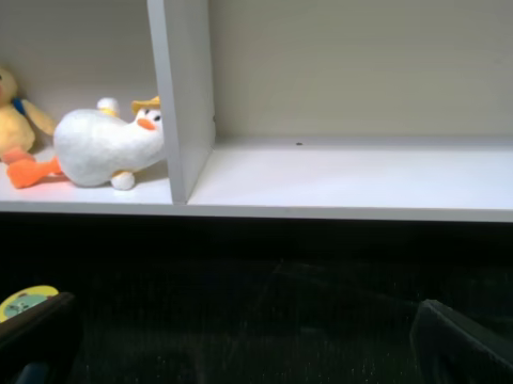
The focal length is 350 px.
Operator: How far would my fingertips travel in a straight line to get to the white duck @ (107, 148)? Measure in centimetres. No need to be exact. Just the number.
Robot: 28
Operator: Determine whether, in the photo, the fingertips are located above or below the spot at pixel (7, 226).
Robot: below
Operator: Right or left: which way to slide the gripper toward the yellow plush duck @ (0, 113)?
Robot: left
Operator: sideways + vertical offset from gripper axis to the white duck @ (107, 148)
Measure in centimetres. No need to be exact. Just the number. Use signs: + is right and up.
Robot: (-14, -5)
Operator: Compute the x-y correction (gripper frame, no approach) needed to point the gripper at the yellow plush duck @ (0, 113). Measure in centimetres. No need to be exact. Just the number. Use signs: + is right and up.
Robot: (-29, -3)
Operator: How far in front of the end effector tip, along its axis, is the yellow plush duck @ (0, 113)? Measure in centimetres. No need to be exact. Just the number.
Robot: 32
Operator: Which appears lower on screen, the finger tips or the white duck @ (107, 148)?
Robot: the finger tips
